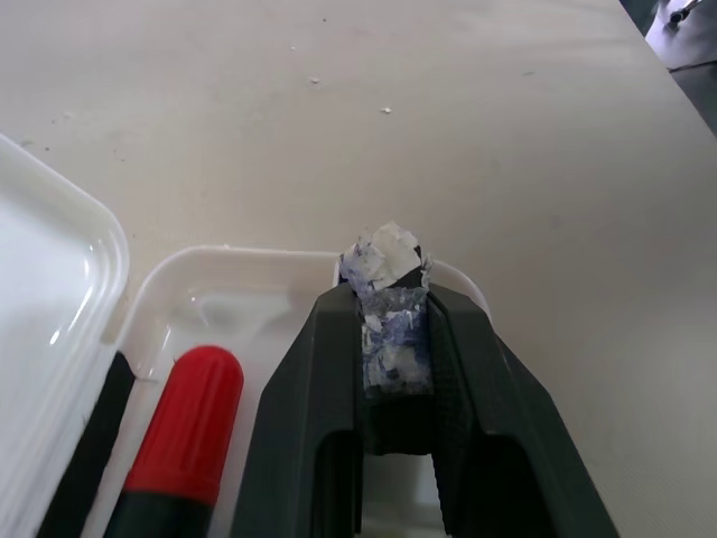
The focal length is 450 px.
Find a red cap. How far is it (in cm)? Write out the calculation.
Position in the image: (185, 416)
Opposite edges: (170, 494), (204, 346)
Apparent size = sqrt((204 - 170)^2 + (494 - 346)^2) = 152 px
Physical size ≈ 3.4 cm
Distance = focal length * physical size / apparent size = 450 * 3.4 / 152 = 10.1 cm
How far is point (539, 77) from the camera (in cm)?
23.7
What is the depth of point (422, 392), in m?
0.076
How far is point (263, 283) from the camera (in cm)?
13.4
